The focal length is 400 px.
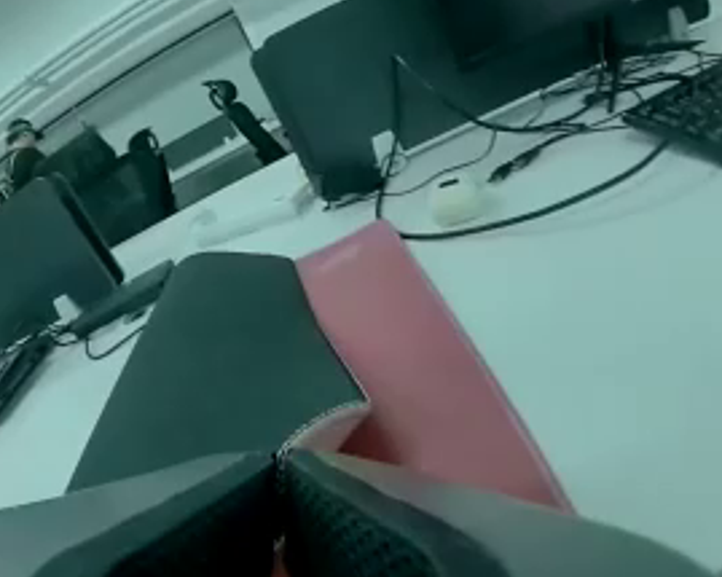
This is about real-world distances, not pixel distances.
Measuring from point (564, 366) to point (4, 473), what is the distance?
0.49 metres

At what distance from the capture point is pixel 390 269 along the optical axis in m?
0.35

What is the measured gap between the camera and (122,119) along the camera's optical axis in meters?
3.14

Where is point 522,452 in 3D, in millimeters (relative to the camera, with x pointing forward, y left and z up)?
(179, -74, -74)

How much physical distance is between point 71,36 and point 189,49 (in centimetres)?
103.3

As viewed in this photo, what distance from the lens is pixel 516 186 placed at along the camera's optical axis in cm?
39.2

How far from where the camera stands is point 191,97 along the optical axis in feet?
10.43

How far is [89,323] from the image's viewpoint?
1.748 ft

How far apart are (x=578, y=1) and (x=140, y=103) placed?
148.09 inches

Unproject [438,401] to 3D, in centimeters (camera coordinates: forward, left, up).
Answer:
(22.0, -4.3, -6.1)

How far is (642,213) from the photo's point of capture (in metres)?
0.28

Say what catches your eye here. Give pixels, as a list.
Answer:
- mat (216,352)

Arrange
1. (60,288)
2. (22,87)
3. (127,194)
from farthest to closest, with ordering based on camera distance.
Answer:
(22,87) > (127,194) > (60,288)

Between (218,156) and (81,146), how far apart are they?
2045mm

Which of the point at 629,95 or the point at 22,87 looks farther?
the point at 22,87

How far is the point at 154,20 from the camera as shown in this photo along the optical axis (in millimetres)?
2549

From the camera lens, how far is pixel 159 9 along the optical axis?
239.0 centimetres
